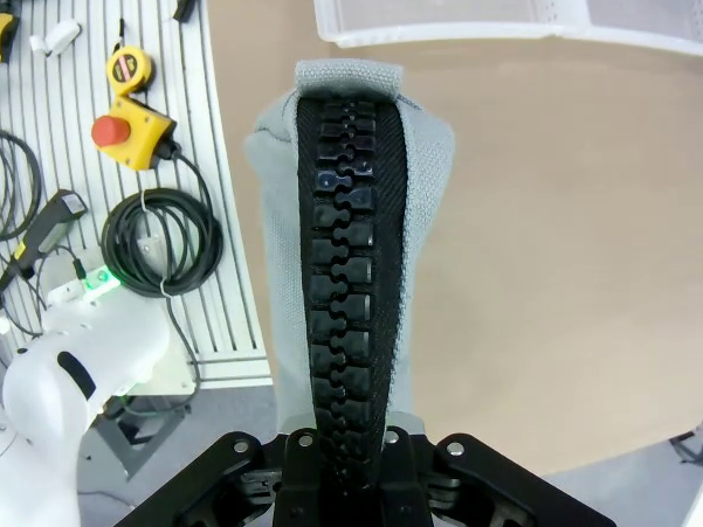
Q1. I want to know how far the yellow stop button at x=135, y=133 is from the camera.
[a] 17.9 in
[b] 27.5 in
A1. [a]

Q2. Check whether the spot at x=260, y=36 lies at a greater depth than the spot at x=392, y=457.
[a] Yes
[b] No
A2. [a]

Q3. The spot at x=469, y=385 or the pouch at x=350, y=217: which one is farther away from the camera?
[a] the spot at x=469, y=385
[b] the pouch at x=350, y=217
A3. [a]

